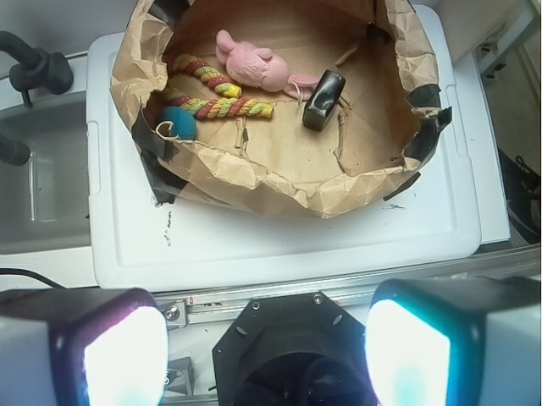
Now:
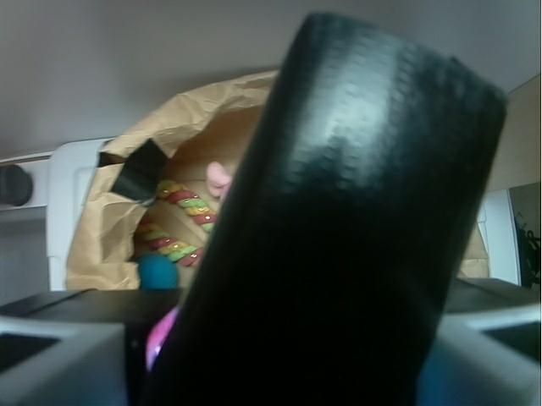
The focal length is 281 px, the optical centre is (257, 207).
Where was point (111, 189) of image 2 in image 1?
[148, 11]
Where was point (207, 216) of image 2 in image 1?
[220, 78]
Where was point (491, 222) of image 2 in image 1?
[463, 95]
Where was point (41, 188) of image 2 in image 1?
[80, 78]
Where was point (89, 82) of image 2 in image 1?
out of view
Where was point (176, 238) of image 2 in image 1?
[194, 97]
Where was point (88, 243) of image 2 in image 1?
[131, 48]
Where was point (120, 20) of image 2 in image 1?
out of view
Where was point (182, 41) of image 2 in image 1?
out of view
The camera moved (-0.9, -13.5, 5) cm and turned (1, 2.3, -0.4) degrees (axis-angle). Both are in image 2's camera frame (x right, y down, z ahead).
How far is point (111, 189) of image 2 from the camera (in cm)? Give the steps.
Match in image 1: (148, 11)
Lens distortion: too large to triangulate
Depth ~ 14.9 cm
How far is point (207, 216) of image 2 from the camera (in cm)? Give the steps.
Match in image 1: (220, 78)
Lens distortion: small
Without the rotation = (220, 78) rotated by (-1, -2.3, 0.4) degrees = (210, 83)
Shift in y = 83 - 216 = -133 px
Pixels from centre = 83 - 207 = -124 px
Depth = (focal length * move down - pixels from centre * move ahead) / shift = (281 * (-13.5) - (-124) * 5) / (-133) = (-3793.5 - (-620)) / (-133) = -3173.5 / (-133) = 23.9 cm
